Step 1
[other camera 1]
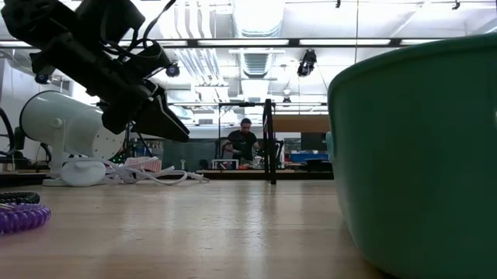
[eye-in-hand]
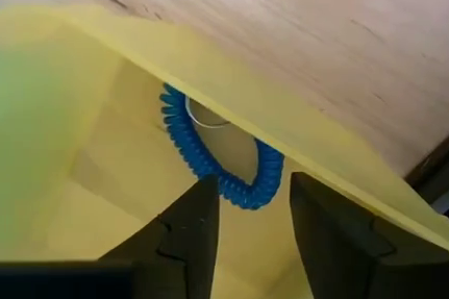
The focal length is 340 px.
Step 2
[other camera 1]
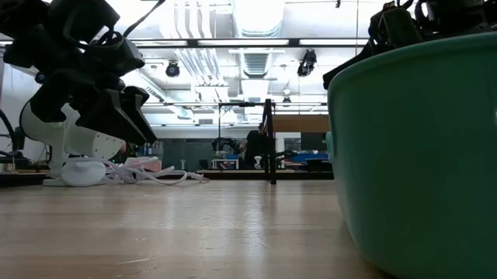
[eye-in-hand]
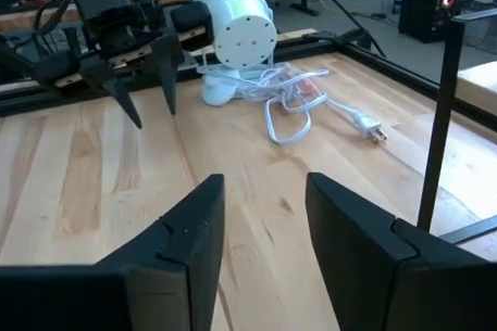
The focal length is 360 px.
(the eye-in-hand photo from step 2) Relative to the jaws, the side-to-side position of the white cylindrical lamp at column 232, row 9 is 2 cm left.
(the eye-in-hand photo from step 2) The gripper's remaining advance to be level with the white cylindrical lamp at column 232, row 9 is 41 cm.
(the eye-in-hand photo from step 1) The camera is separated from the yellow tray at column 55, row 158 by 15 cm.
